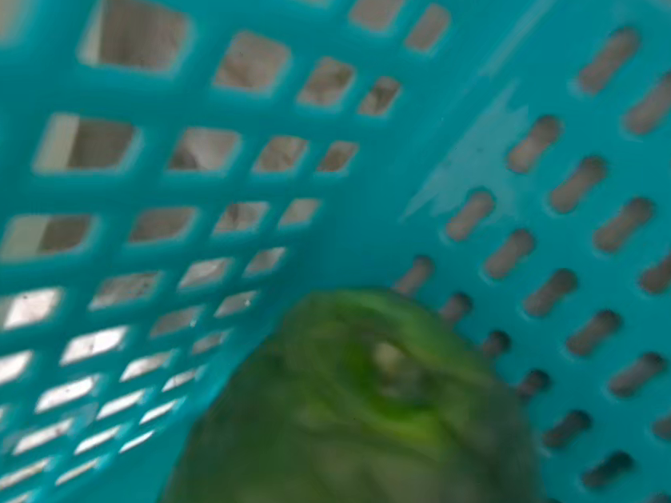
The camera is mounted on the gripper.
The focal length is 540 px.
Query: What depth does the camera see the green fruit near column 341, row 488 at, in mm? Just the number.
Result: 70
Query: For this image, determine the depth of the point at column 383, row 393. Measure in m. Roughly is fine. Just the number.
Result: 0.08
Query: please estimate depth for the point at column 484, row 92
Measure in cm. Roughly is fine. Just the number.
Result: 9
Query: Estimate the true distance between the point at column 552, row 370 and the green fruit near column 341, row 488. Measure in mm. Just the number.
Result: 45
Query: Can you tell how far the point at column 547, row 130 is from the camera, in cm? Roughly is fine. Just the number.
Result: 8
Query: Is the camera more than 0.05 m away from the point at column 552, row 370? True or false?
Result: True
